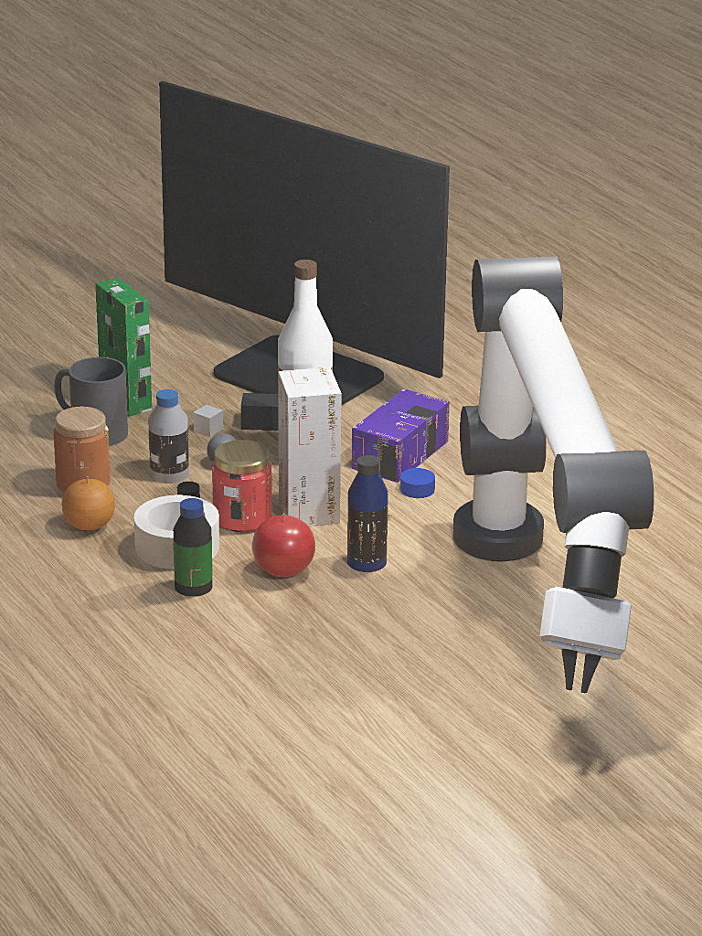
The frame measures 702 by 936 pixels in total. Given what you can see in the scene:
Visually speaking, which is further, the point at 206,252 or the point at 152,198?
the point at 152,198

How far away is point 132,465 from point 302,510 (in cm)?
29.3

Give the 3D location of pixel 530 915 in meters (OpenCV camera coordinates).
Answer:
(0.191, 0.475, 2.606)

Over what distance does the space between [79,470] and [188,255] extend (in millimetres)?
524

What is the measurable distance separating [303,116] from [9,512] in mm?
1540

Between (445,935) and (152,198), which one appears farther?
(152,198)

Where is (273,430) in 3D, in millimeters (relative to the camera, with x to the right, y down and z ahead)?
(-112, -55, 3546)

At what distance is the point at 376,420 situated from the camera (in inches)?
135.38

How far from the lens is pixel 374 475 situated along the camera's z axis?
3155mm

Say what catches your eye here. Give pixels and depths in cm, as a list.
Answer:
- monitor (304, 207): 354.9 cm
- cylinder (418, 483): 337.3 cm

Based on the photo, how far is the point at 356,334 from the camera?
3583 millimetres

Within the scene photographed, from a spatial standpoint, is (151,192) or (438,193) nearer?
(438,193)

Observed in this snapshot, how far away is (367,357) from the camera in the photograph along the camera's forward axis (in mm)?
3755

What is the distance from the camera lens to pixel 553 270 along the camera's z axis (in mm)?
3020

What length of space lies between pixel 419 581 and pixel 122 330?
633mm

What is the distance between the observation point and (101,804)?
108.90 inches

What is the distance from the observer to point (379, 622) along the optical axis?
3.10 meters

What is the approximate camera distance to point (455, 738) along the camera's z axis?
113.62 inches
